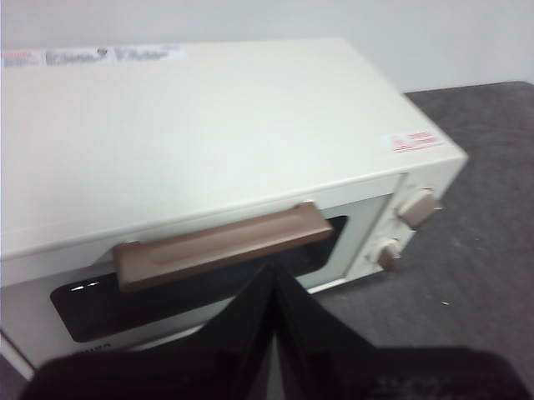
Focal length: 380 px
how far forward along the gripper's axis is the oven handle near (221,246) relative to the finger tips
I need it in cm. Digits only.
9.8
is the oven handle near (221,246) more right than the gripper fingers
No
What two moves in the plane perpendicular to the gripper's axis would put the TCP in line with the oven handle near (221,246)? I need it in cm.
left 3.2 and down 3.4
